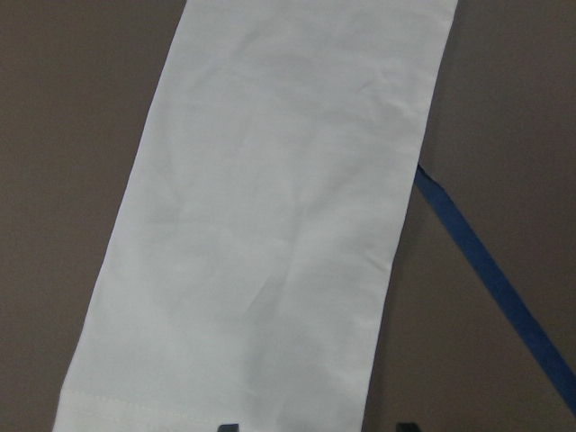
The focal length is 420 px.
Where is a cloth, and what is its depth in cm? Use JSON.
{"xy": [235, 312], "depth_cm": 18.1}
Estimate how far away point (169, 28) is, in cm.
21.9
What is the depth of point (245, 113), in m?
0.205
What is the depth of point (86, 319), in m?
0.182
